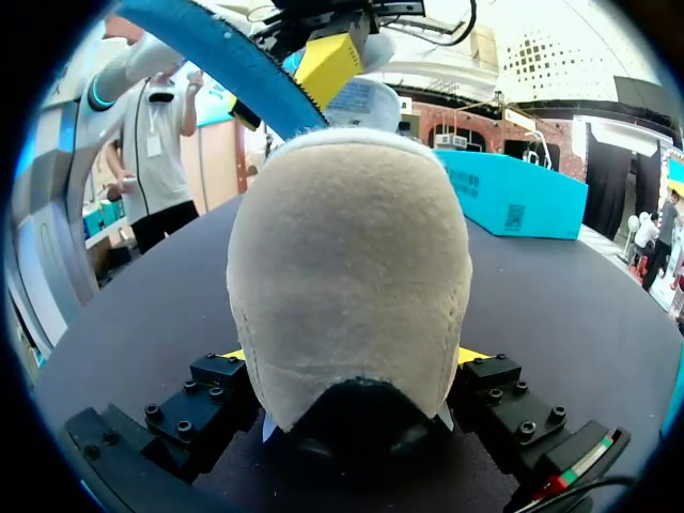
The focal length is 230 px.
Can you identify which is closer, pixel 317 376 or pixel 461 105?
pixel 317 376

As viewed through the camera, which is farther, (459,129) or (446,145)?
(459,129)

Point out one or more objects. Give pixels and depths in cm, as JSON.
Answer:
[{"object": "shoe", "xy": [353, 236], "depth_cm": 5.0}]

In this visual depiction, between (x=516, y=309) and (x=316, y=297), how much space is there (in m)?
0.200

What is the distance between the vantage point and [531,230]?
331 mm

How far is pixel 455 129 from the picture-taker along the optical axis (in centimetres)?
515.2

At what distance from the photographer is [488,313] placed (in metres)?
0.168

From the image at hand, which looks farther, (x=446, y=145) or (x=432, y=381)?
(x=446, y=145)

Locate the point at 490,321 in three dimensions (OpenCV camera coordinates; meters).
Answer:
(0.111, 0.048, 0.160)

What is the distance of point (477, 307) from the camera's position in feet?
0.580

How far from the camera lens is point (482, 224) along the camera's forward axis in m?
0.374

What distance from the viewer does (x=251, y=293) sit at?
0.180 ft

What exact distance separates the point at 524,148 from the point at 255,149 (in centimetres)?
635.4

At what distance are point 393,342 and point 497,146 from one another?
7.069 metres

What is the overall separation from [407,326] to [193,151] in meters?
3.650

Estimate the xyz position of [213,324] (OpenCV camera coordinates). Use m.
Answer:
(-0.120, 0.051, 0.156)

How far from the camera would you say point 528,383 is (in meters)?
0.100

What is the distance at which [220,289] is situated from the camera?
7.96 inches
